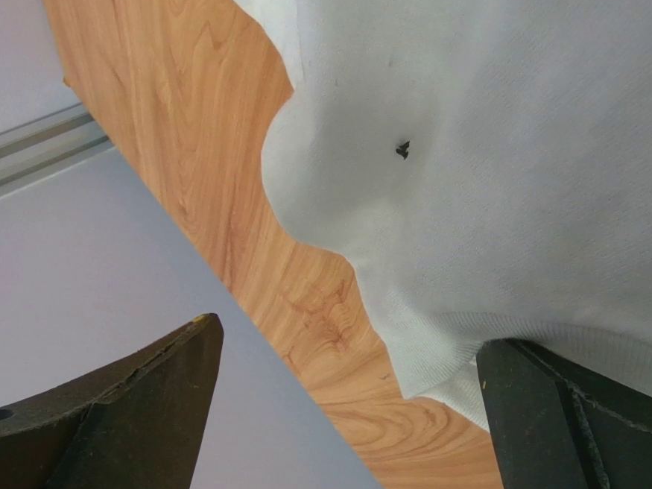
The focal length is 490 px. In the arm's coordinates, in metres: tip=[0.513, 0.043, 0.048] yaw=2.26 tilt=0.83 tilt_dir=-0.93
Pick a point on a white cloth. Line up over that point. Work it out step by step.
White cloth: pixel (592, 221)
Going straight down, the gripper lands at: (418, 278)
Error right in the image ≈ 0.043 m
Error up in the image ≈ 0.058 m
Image right, in the arm's axes = (cos(yaw), sin(yaw)) = (cos(2.26), sin(2.26)) = (-0.636, 0.772)
Image up, in the arm's axes = (-sin(yaw), cos(yaw)) = (-0.772, -0.636)
Move = error right · image right + error up · image up = 0.043 · (-0.636, 0.772) + 0.058 · (-0.772, -0.636) = (-0.072, -0.004) m
New position = tip + move = (0.513, 0.043) + (-0.072, -0.004) = (0.441, 0.039) m
Length of the move = √((-0.072)² + (-0.004)²) = 0.072 m
Already lined up (within 0.02 m)? 0.072 ≥ 0.02, so no
